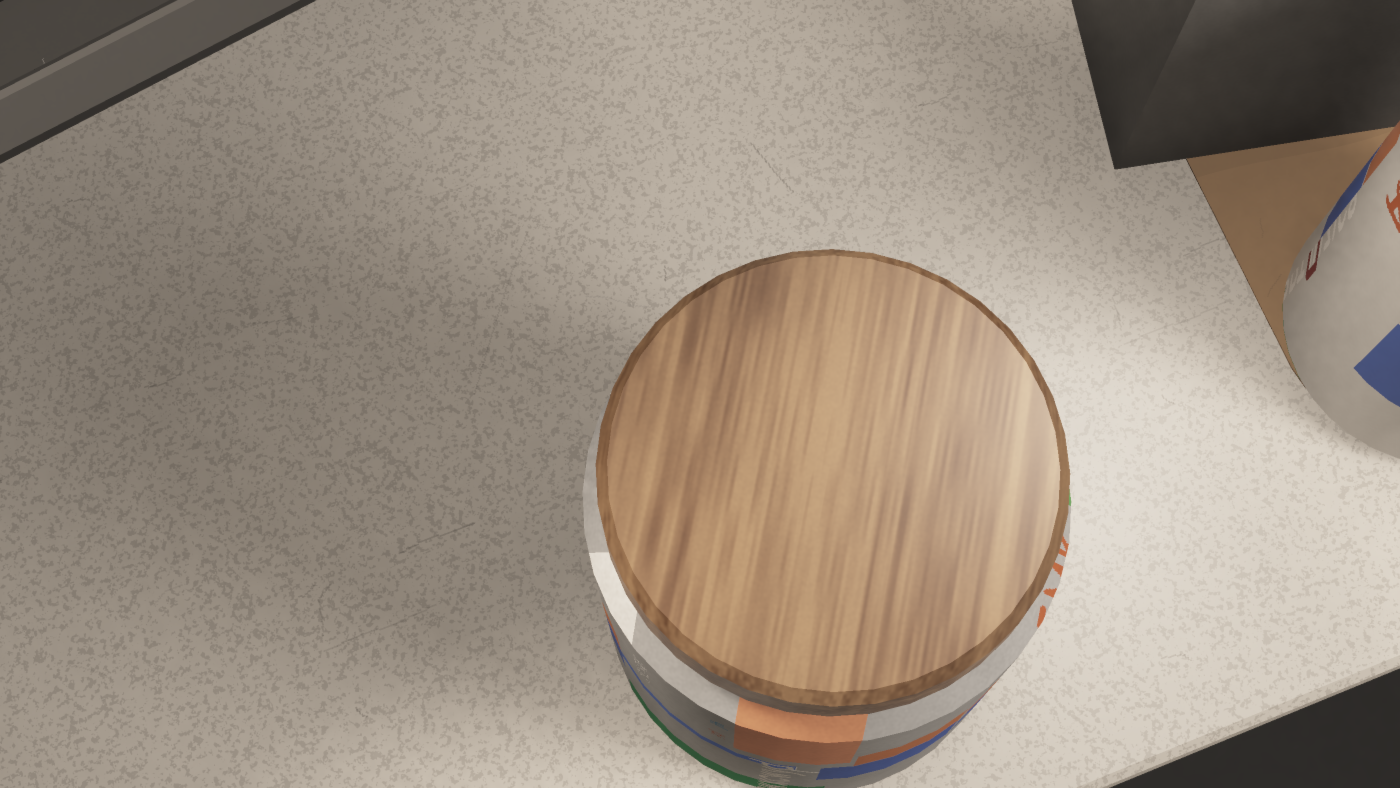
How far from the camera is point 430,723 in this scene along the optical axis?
1.319 ft

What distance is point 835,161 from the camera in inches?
17.42

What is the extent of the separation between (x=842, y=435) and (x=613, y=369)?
0.418 feet

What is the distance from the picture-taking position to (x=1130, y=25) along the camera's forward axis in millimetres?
410

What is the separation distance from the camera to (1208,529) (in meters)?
0.414

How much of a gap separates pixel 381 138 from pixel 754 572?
19.1 centimetres

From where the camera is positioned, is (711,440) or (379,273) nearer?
(711,440)

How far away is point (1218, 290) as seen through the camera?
0.431 meters

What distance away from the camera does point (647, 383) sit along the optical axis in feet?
1.019

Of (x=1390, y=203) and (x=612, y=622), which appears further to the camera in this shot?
(x=1390, y=203)

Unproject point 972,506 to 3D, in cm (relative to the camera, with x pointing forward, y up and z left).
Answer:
(30.4, -1.8, -4.5)

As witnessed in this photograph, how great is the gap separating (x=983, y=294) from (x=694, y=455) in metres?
0.146

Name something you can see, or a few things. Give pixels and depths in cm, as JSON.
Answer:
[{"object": "jar", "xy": [824, 515], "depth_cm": 30.3}]

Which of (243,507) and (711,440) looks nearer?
(711,440)

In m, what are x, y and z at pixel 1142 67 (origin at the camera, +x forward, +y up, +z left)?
(0.407, 0.072, -0.097)

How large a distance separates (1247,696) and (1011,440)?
0.130m

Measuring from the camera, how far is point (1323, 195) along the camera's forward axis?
438mm

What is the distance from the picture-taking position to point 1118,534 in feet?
1.357
